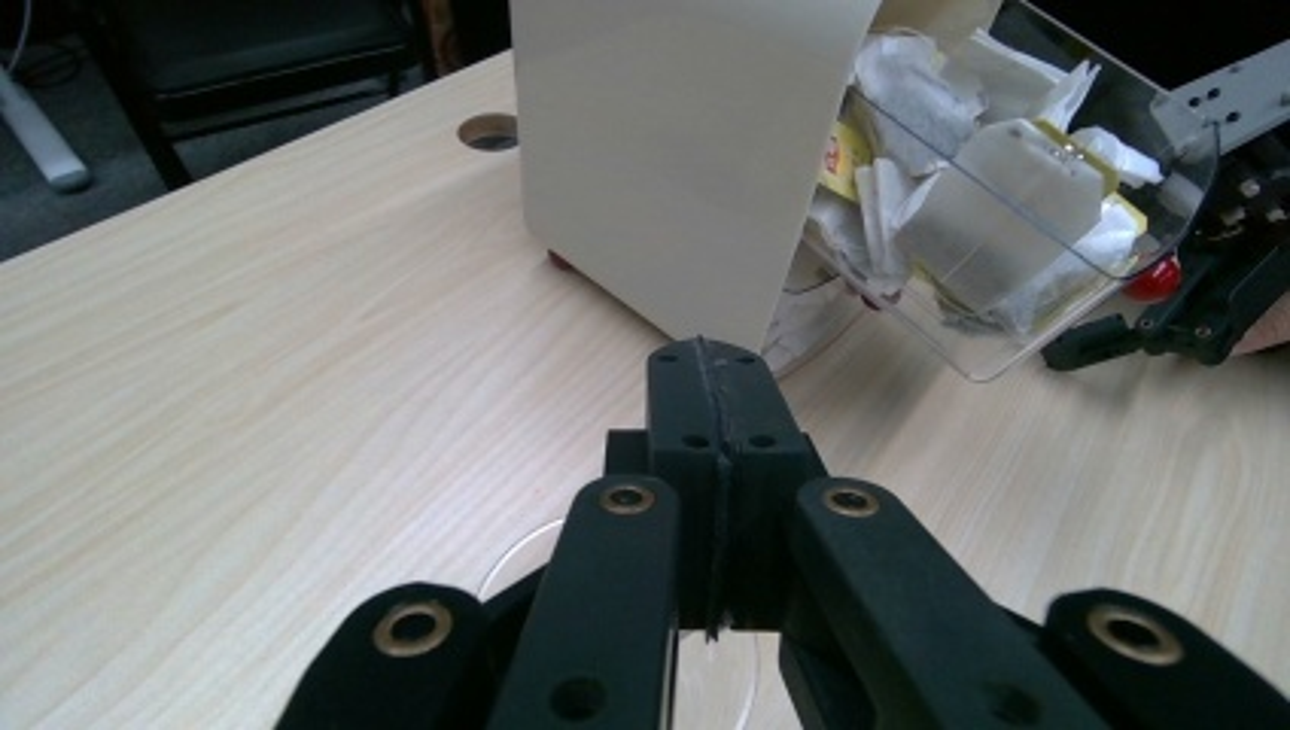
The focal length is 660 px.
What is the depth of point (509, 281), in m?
0.370
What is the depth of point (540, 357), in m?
0.335
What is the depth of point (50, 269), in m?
0.353
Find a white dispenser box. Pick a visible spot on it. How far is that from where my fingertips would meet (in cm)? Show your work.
Where the fingertips would meet: pixel (701, 409), depth ≈ 11.4 cm
White dispenser box: pixel (686, 95), depth ≈ 23.7 cm
Ahead = object depth − fingertip depth = 23.7 − 11.4 = 12.3 cm
Right of the fingertips ≈ 0.5 cm
Down from the fingertips ≈ -10.4 cm
Distance = √(ahead² + right² + down²) = √(12.3² + 0.5² + (-10.4)²) = 16.1 cm
